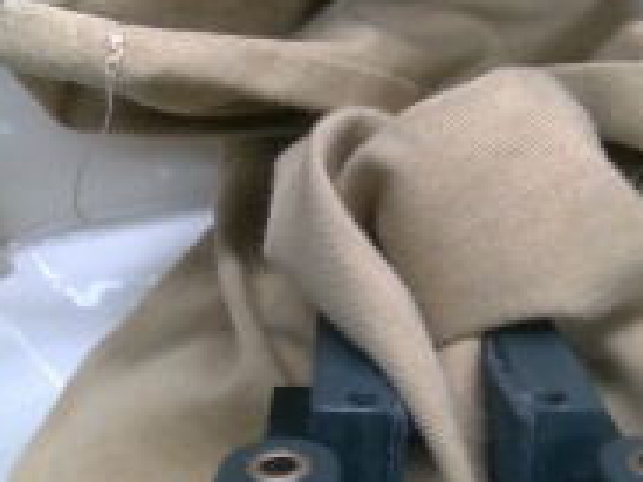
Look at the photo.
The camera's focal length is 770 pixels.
Is the spot at pixel <542, 241> less than 7.2 in out from the lens?
1. No 2. Yes
=> 2
Is the spot at pixel <26, 346> less than 10 in out from the lens?
1. No 2. Yes
=> 2
Is the spot at pixel <1, 146> less than 6 in out from the lens?
1. Yes 2. No
=> 2
